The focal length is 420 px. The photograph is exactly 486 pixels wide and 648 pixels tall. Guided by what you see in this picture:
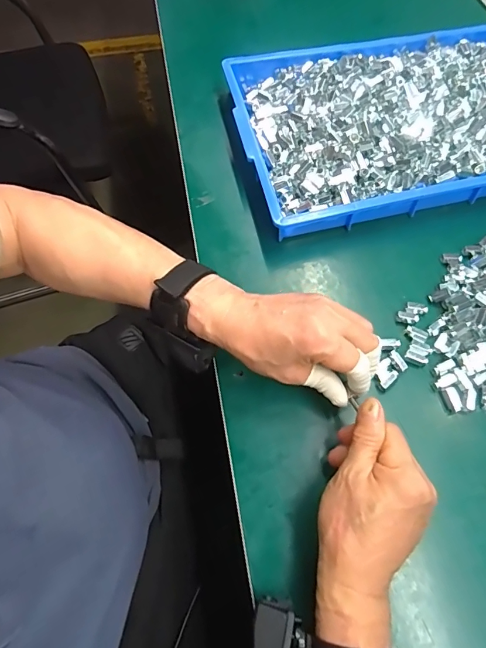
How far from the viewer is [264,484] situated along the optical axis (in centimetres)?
37.4

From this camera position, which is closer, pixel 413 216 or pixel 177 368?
pixel 413 216

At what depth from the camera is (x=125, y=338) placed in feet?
2.040

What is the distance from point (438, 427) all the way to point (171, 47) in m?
0.651

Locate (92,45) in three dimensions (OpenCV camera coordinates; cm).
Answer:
(-65.1, -121.3, 174.1)

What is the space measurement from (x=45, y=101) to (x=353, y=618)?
1493 mm

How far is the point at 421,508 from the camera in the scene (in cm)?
29.7

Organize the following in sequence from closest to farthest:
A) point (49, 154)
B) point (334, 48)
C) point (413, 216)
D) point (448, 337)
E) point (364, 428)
point (364, 428) < point (448, 337) < point (413, 216) < point (334, 48) < point (49, 154)

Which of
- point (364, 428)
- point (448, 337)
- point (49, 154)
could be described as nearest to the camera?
point (364, 428)

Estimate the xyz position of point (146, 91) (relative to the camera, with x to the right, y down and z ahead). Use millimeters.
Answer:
(-385, -941, 1614)

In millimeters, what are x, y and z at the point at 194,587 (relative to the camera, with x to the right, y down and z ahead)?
(-50, 286, 505)

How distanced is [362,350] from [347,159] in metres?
0.240

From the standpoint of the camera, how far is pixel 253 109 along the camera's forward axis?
514 millimetres

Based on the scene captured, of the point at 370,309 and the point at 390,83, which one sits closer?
the point at 370,309

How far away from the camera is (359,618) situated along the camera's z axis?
285 mm

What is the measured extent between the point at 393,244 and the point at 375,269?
44mm

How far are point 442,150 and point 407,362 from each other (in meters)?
0.255

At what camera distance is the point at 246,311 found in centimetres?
34.2

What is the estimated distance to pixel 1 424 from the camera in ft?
1.001

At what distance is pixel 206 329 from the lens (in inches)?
13.74

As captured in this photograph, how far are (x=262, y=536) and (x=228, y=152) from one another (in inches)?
16.97

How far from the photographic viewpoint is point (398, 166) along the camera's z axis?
0.447m

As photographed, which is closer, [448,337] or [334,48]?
[448,337]
